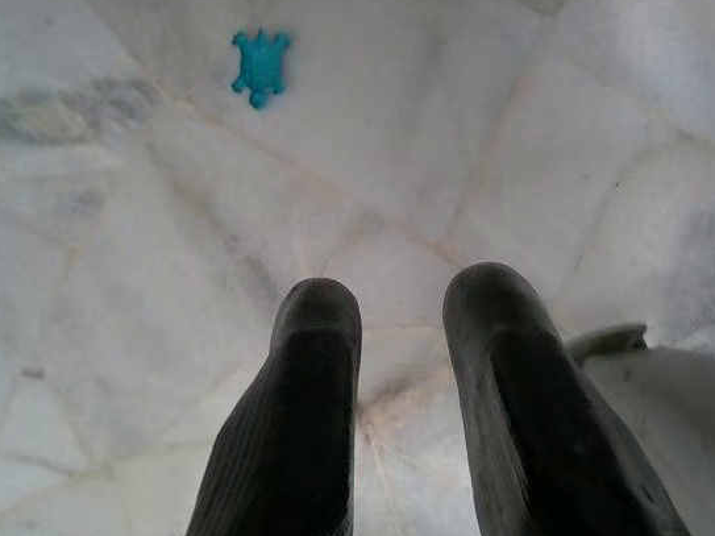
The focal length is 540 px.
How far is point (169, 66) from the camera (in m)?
0.668
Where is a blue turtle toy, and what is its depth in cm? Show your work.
Position in the image: (262, 55)
Endpoints: (261, 30), (261, 108)
Size in pixels = 108 - 30 = 78 px
Physical size ≈ 9.0 cm
Depth = focal length * physical size / size in pixels = 540 * 9.0 / 78 = 62.3 cm
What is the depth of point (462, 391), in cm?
8.5
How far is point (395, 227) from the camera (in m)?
0.633
